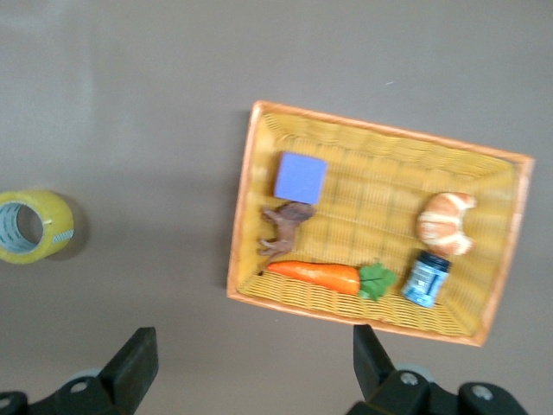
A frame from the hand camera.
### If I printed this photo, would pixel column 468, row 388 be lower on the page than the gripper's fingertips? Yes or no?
Yes.

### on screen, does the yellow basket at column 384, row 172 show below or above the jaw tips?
Above.

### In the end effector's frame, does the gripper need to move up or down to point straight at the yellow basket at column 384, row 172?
up

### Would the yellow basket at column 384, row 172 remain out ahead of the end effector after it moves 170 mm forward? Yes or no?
Yes.

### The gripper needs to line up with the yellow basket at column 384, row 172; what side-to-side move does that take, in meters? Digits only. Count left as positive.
-0.179

